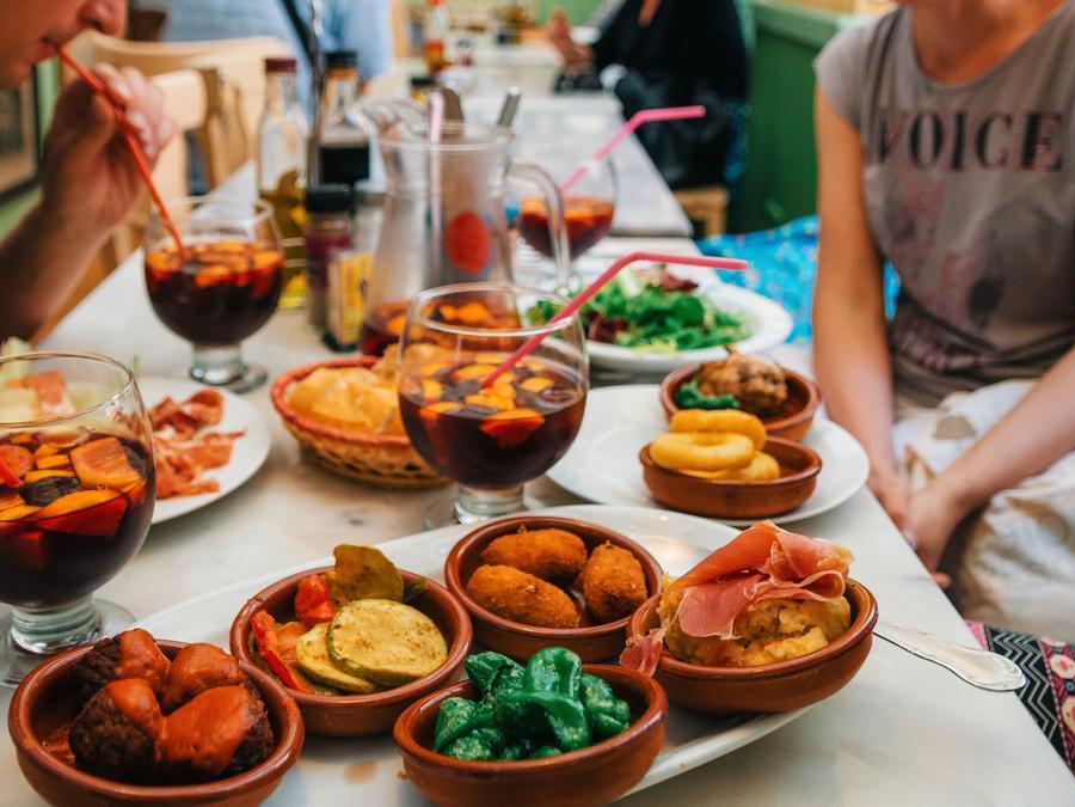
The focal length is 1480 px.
The straight-line distance between the glass of sangria seen at x=48, y=501 and the terracotta bowl seen at x=88, y=790 is 151 millimetres.
At full length, the terracotta bowl seen at x=88, y=790 measures close to 107 millimetres.
